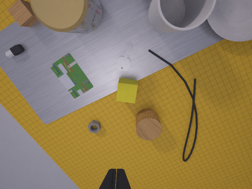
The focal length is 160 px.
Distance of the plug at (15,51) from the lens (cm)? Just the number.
31.4
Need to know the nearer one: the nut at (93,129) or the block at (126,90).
block
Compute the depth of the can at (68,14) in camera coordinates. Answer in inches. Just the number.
7.9
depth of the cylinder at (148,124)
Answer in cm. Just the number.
32.4
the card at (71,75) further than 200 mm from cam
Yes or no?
yes
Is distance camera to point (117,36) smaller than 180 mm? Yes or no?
no
